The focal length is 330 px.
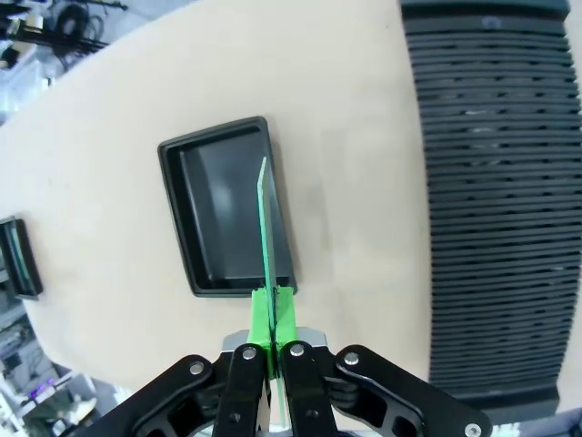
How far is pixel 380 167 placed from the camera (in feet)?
1.039

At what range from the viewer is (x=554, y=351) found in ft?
0.910

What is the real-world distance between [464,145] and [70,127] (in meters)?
0.545

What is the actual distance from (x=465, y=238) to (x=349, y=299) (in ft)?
0.469

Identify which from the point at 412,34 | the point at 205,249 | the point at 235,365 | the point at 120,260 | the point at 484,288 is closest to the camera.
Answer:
the point at 235,365

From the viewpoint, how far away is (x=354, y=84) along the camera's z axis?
0.997 feet

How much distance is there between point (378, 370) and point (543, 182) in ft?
0.929

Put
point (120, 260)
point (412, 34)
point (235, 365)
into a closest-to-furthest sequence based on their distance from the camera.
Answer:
point (235, 365) < point (412, 34) < point (120, 260)

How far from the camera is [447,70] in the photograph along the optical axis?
256 millimetres

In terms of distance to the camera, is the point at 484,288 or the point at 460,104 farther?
the point at 484,288

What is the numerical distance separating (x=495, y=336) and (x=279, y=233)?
268mm

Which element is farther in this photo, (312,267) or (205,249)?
(205,249)

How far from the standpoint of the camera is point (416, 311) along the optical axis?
1.114 ft

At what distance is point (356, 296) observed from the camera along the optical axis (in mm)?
357

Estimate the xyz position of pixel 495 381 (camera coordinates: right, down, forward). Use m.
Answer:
(0.240, 0.185, 0.305)

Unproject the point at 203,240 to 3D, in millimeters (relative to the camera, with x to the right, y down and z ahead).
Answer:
(-109, 19, 393)

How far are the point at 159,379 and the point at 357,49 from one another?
12.66 inches

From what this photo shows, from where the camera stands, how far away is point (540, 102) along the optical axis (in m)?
0.234

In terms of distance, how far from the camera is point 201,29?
0.333m

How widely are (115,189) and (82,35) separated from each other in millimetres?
1804

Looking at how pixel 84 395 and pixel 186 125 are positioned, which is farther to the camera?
pixel 84 395

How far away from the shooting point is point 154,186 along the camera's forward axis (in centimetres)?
40.2

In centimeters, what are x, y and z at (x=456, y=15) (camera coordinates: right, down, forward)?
(15.1, -19.3, 23.3)
